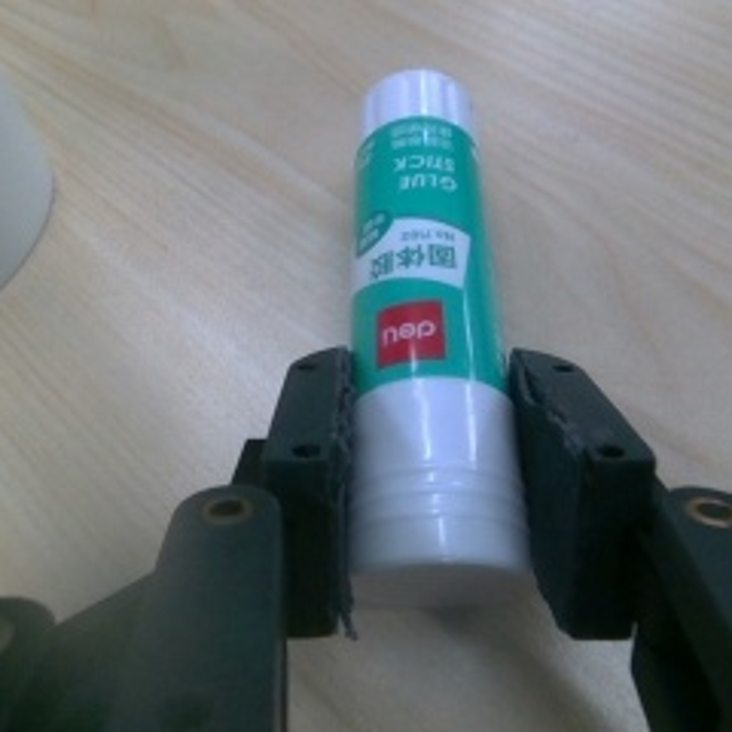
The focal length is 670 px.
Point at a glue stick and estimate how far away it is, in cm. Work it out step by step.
Location: (425, 312)
Edge pixels: (354, 344), (497, 333)
Apparent size = sqrt((497 - 354)^2 + (344 - 333)^2) = 143 px
True size: about 2.1 cm
Depth = focal length * true size / apparent size = 670 * 2.1 / 143 = 9.8 cm
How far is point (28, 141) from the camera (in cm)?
14.5
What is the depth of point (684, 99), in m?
0.160
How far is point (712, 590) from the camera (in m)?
0.058
